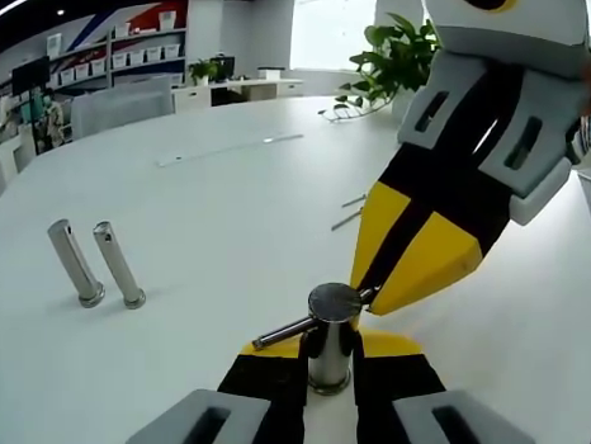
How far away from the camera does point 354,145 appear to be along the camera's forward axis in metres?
0.486

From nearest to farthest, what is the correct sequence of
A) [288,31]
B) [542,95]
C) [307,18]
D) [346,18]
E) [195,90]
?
[542,95], [195,90], [346,18], [307,18], [288,31]

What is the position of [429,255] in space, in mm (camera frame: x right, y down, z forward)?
(45, 12, 83)

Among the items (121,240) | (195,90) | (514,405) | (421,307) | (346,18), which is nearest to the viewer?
(514,405)

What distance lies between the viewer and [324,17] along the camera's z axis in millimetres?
2921

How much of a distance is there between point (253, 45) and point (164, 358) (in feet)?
18.389

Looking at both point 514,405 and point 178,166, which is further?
point 178,166

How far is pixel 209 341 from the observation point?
14.5cm

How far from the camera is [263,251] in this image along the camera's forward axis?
0.718 ft

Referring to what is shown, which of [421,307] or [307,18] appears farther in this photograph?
[307,18]

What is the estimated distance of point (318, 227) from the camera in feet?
0.818

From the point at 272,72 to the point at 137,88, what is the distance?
309.4 cm

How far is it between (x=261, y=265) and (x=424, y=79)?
675mm

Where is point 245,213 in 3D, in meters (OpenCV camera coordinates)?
(-0.051, -0.008, 0.270)

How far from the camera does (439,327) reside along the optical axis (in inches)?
5.80

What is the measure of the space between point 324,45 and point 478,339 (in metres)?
3.893

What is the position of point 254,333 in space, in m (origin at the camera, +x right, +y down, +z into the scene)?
(-0.026, 0.067, 0.152)

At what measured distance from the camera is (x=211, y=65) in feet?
8.900

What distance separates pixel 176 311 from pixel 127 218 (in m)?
0.157

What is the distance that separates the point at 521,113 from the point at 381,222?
71mm

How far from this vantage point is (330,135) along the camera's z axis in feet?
1.812

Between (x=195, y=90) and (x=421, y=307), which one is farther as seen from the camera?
(x=195, y=90)

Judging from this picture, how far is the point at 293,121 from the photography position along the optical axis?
0.677 meters
